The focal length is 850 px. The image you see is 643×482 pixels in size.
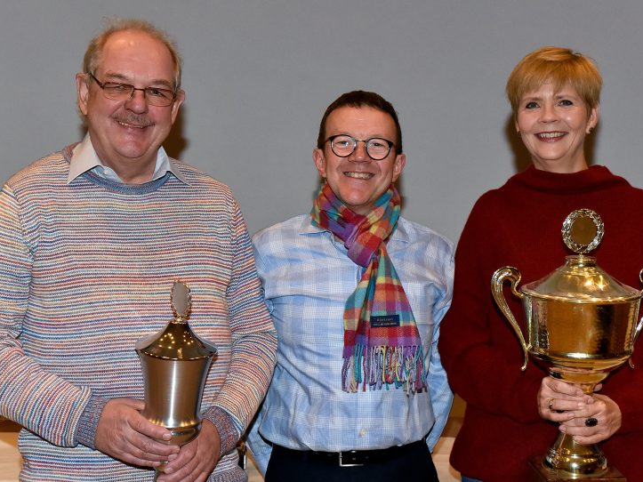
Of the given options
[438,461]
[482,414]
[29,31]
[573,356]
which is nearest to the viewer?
[573,356]

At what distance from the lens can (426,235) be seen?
2.43 meters

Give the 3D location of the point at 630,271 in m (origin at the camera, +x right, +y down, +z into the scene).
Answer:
(0.74, 0.07, 2.02)

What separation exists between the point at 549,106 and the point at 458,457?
3.02 feet

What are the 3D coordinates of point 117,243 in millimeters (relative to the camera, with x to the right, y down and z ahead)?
(-467, 5, 1948)

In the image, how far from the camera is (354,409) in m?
2.18

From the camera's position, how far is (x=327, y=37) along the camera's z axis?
145 inches

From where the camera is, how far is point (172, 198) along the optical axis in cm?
207

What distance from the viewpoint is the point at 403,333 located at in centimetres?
223

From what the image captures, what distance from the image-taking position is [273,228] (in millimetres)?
2375

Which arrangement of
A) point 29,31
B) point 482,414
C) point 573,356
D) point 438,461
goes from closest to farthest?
point 573,356
point 482,414
point 438,461
point 29,31

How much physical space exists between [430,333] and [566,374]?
1.76 ft

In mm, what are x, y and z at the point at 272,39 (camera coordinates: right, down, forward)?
(-212, -874, 3675)

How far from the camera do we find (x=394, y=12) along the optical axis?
3690 millimetres

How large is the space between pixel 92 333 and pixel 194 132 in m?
1.93

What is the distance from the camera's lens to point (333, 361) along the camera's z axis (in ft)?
7.27

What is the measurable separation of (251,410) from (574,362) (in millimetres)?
750

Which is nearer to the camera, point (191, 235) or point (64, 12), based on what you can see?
point (191, 235)

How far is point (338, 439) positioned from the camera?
2.16 m

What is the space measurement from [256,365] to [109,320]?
0.38m

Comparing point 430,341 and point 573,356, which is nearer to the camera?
point 573,356

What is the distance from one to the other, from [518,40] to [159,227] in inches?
89.8

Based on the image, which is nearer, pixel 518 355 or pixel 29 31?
pixel 518 355
